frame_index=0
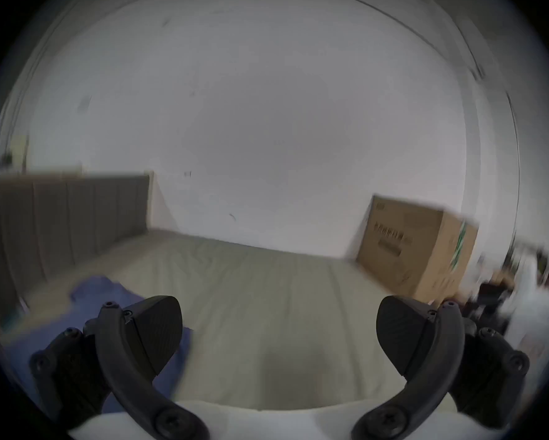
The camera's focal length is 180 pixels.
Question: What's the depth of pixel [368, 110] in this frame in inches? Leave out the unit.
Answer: 38.4

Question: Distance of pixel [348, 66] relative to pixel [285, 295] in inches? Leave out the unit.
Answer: 59.2

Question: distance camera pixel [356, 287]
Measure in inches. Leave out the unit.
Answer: 30.6

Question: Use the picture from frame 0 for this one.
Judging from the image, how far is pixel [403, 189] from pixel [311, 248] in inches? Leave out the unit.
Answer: 34.8

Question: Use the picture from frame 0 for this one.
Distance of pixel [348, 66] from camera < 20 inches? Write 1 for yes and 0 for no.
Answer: 0

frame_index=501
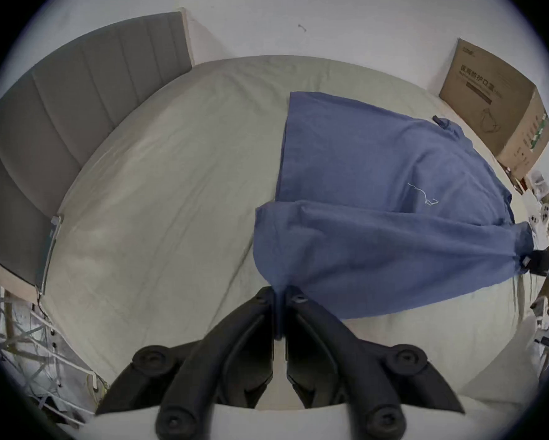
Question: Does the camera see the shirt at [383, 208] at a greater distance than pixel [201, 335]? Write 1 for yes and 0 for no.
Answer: 1

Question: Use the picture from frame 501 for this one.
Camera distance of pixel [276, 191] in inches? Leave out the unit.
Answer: 7.4

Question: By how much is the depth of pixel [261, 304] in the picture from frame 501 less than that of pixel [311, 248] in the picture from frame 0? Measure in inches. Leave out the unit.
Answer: 42.6

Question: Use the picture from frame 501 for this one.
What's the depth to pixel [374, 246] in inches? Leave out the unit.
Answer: 5.5

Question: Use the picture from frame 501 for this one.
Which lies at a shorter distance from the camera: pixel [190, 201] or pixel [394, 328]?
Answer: pixel [394, 328]

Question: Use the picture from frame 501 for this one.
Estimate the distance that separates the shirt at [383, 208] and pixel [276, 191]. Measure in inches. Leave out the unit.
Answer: 4.8

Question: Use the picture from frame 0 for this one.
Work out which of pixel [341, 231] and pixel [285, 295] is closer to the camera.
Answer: pixel [285, 295]

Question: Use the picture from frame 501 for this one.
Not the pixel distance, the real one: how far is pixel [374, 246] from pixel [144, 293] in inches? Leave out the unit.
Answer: 8.8

